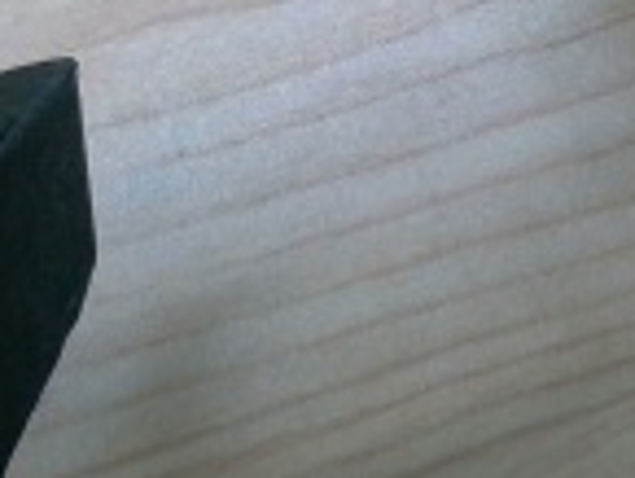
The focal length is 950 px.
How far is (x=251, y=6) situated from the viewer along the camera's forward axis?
0.434 ft

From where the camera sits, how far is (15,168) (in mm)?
77

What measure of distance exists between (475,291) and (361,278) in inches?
0.56

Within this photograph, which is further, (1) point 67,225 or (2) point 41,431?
(2) point 41,431

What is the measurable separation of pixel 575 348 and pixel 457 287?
0.053 feet

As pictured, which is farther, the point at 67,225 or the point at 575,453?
the point at 575,453

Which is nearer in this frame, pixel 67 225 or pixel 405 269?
pixel 67 225

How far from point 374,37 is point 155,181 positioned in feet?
0.118

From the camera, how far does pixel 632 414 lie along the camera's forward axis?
115 mm

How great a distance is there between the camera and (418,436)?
0.115 m

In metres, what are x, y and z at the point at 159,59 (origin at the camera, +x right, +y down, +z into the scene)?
(-0.022, -0.025, 0.130)

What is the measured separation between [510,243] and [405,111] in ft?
0.074

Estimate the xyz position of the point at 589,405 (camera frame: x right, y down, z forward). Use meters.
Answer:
(0.033, 0.020, 0.115)

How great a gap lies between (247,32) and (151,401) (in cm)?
5.1

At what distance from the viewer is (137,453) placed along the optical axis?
11.5cm

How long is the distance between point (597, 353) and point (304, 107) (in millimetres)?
49

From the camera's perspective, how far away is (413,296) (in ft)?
0.393

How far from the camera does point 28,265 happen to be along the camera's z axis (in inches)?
3.15

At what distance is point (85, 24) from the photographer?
0.433 feet

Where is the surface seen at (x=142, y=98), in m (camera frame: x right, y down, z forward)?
(-0.024, -0.019, 0.129)

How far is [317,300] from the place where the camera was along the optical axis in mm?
120
